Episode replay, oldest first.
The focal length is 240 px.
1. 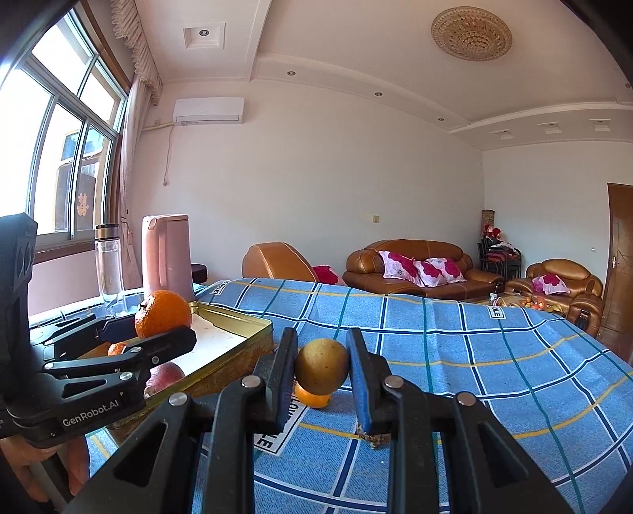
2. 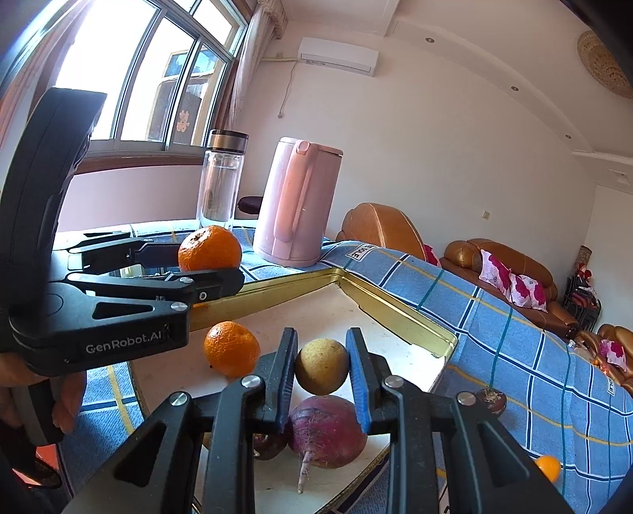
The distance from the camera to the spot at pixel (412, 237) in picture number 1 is 319 cm.
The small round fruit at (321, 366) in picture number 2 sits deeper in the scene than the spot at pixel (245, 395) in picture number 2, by 3 cm.
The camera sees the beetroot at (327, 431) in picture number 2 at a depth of 11 cm.
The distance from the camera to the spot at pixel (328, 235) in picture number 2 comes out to 256 cm.
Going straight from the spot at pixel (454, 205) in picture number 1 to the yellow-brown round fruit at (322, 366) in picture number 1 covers 412 cm.
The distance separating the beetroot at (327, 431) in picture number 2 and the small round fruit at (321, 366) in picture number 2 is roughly 5 cm.
